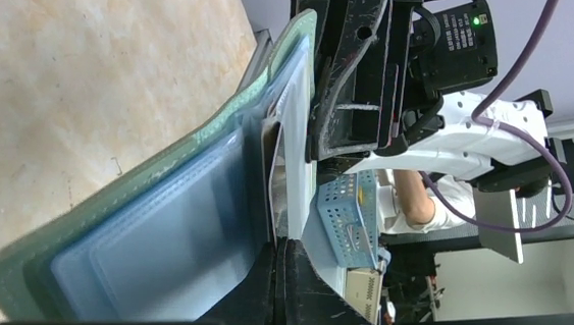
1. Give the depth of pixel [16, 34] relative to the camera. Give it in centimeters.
27.0 cm
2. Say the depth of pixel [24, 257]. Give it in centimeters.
8.7 cm
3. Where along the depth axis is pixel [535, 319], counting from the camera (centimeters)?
397.7 cm
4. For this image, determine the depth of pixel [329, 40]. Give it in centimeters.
24.1 cm
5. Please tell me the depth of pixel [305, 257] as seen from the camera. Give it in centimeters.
13.3 cm
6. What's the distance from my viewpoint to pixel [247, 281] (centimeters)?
10.6 cm
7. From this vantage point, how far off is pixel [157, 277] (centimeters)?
11.0 cm
